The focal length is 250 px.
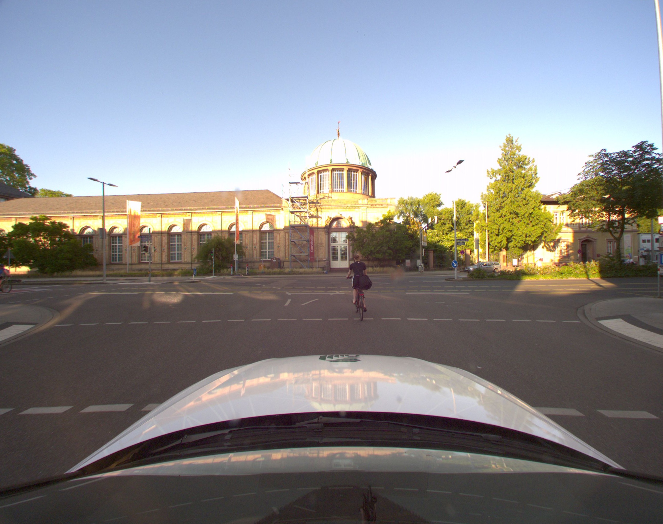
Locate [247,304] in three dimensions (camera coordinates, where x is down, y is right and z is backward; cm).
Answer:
(168, -344, -963)

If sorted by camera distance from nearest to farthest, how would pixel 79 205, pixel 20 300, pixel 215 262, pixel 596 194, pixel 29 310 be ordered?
pixel 29 310 < pixel 20 300 < pixel 596 194 < pixel 215 262 < pixel 79 205

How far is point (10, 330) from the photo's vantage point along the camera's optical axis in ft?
21.2

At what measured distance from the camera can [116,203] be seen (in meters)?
43.0

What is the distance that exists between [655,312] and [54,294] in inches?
1031

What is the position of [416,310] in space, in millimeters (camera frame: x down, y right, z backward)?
(1570, 2556, -7948)

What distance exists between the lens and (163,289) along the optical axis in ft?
51.3

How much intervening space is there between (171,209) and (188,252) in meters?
7.25

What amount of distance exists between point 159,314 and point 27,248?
1609 inches

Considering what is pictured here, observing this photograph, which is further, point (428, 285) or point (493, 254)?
point (493, 254)

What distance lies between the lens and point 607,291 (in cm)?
1191

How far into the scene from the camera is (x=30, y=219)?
132 feet

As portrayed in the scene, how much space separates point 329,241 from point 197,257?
59.0 feet

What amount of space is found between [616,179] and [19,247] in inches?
2482

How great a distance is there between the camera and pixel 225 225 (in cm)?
3783

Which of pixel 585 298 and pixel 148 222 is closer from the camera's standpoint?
pixel 585 298

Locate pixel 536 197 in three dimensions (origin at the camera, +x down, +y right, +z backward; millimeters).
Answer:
(-8557, 27408, -33960)

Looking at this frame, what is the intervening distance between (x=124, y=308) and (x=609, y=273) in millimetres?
30335

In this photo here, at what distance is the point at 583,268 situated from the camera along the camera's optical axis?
19.2 metres

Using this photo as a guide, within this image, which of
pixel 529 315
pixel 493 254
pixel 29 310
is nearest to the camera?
pixel 529 315

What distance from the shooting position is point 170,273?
32474 mm

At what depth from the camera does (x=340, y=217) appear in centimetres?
3573
